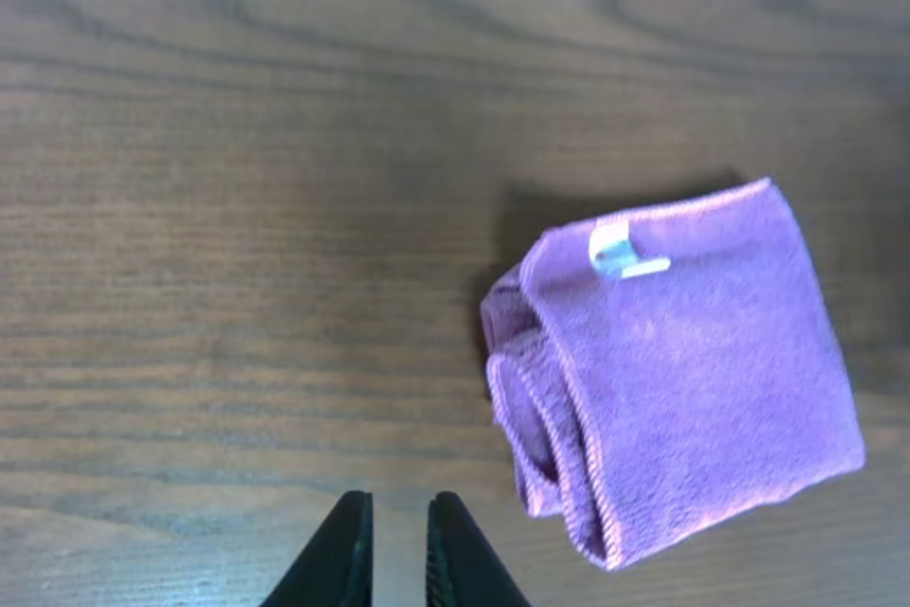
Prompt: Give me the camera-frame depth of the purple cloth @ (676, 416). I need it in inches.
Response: It's roughly 8.4 in from the lens.

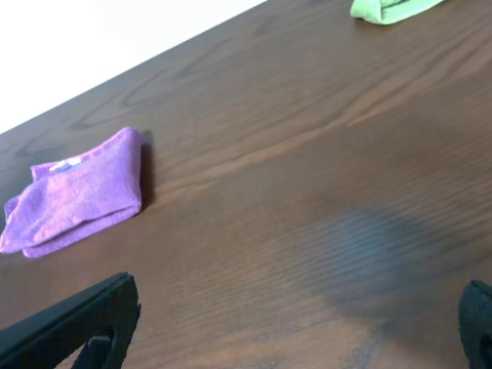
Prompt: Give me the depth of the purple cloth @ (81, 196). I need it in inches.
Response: It's roughly 13.8 in from the lens.

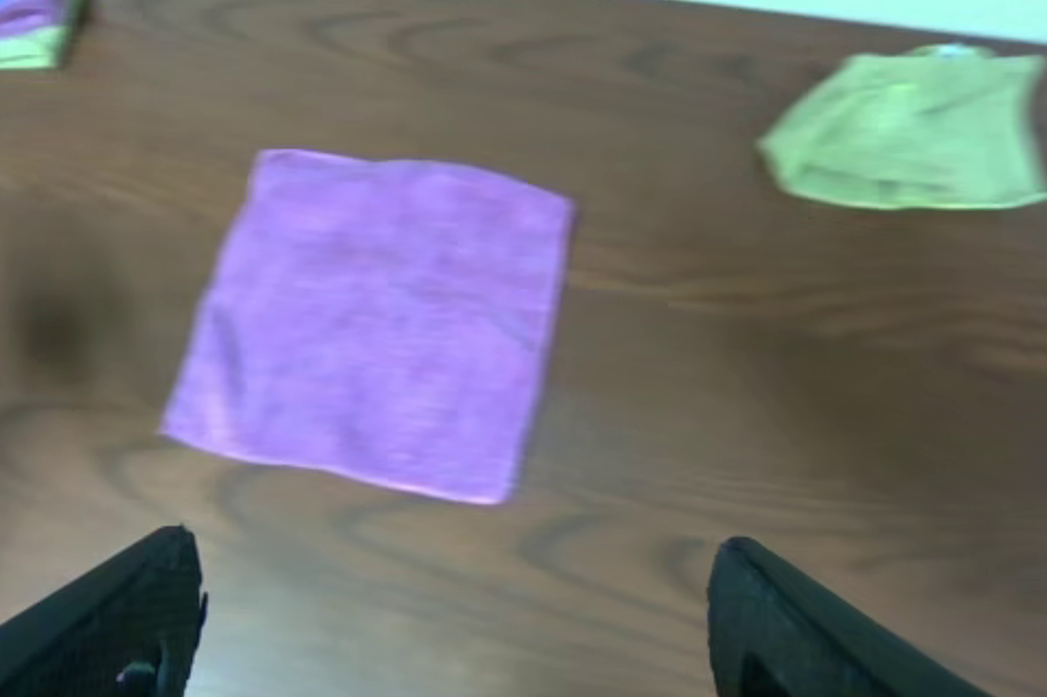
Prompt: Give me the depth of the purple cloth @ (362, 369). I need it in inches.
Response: It's roughly 22.2 in from the lens.

